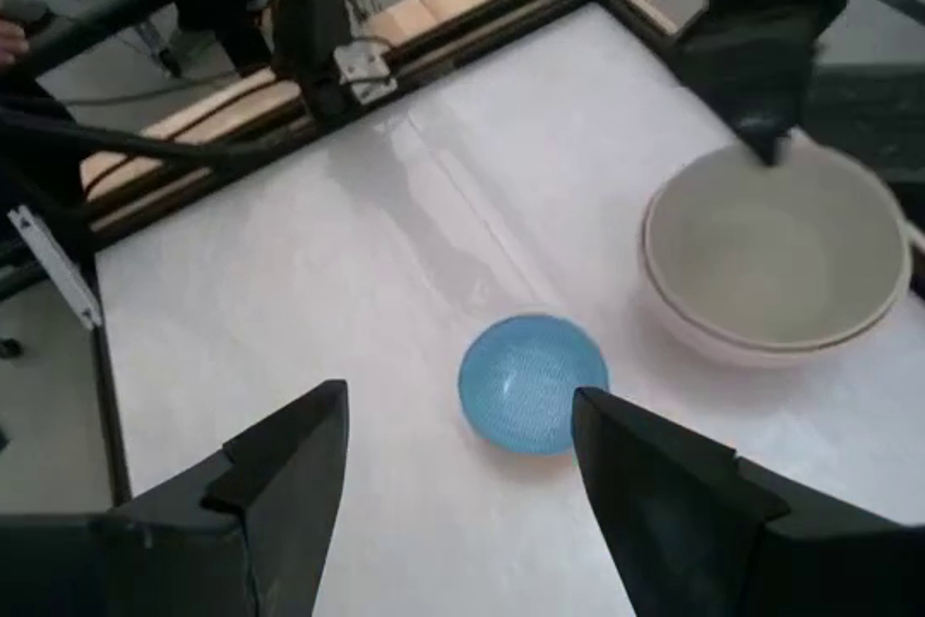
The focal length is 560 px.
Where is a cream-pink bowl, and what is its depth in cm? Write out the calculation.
Pixel: (716, 335)
Edge pixels: (658, 303), (892, 193)
Size in pixels = √((892 - 658)² + (303 - 193)²) = 259 px
Actual size ≈ 18.6 cm
Depth = focal length × actual size / size in pixels = 560 × 18.6 / 259 = 40.2 cm
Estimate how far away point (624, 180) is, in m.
0.600
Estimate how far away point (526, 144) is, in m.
0.653
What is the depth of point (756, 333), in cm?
45.6
